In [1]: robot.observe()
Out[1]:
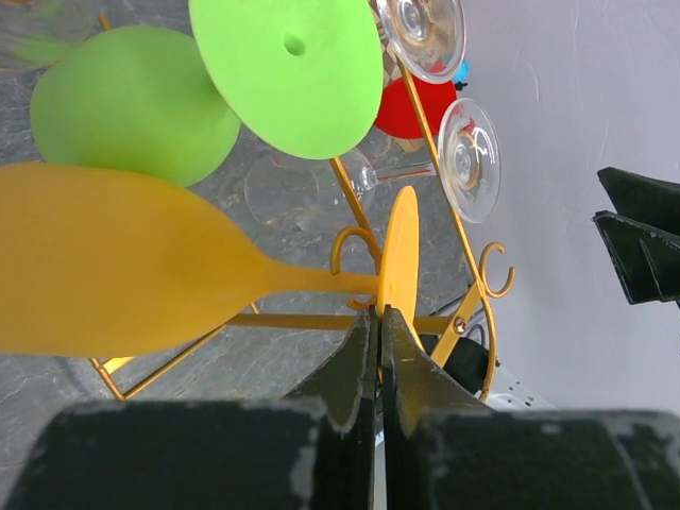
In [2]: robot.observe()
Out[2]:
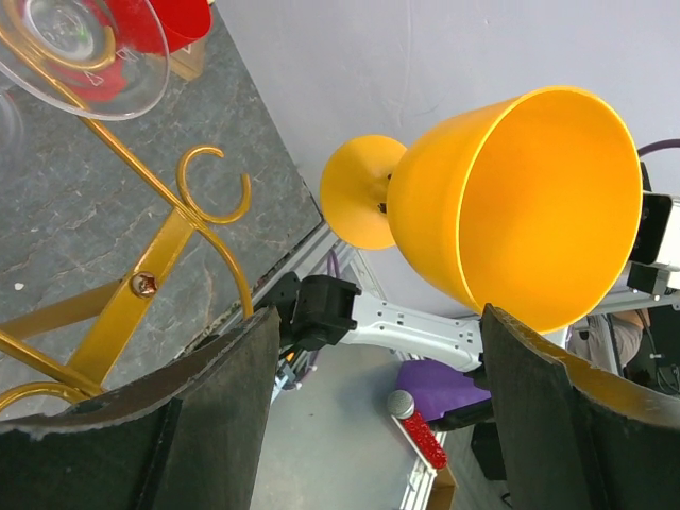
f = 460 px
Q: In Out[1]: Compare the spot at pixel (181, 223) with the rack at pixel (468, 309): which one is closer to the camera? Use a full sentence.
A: Looking at the spot at pixel (181, 223) and the rack at pixel (468, 309), the camera sits closer to the spot at pixel (181, 223).
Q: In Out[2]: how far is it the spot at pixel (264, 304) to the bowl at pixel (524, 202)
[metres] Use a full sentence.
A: The 3D distance between the spot at pixel (264, 304) and the bowl at pixel (524, 202) comes to 0.518 m.
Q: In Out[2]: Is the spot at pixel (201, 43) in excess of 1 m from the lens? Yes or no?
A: No.
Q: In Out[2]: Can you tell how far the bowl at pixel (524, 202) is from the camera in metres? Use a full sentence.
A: The distance between the lens and the bowl at pixel (524, 202) is 0.195 m.
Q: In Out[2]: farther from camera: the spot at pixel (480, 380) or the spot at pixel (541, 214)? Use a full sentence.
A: Comparing the spot at pixel (480, 380) with the spot at pixel (541, 214), the object at greater depth is the spot at pixel (480, 380).
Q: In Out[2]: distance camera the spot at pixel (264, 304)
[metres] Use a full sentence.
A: The camera sees the spot at pixel (264, 304) at a depth of 0.669 m.
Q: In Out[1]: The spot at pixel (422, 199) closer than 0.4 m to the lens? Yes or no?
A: No.
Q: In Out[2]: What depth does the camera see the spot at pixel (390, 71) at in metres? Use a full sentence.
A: The distance from the camera to the spot at pixel (390, 71) is 0.724 m.
